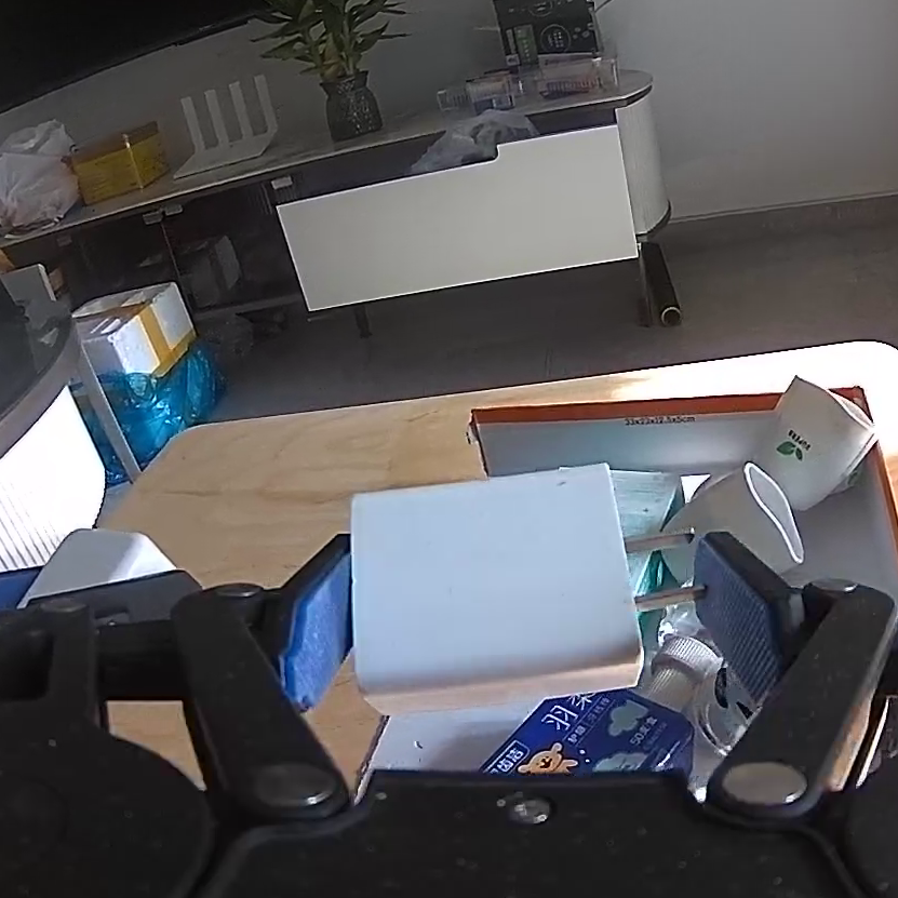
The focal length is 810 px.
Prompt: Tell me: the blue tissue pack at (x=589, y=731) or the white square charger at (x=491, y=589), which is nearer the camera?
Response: white square charger

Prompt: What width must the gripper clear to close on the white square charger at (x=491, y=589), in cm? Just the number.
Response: 4.3

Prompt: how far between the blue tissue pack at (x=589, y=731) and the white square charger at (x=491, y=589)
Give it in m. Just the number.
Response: 0.188

